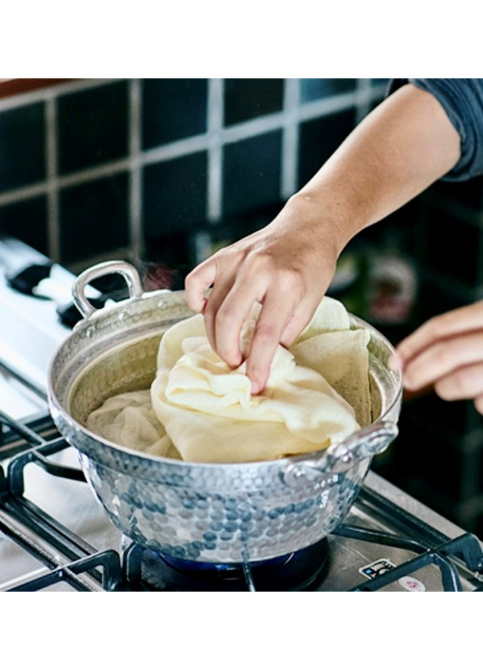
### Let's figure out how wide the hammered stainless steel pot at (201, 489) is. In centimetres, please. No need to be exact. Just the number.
23

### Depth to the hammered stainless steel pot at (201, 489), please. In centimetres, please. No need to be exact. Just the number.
115

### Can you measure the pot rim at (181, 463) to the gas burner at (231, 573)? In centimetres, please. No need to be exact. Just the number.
17

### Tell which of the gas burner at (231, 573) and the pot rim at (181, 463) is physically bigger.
pot rim

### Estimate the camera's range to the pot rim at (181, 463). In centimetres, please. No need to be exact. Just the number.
114

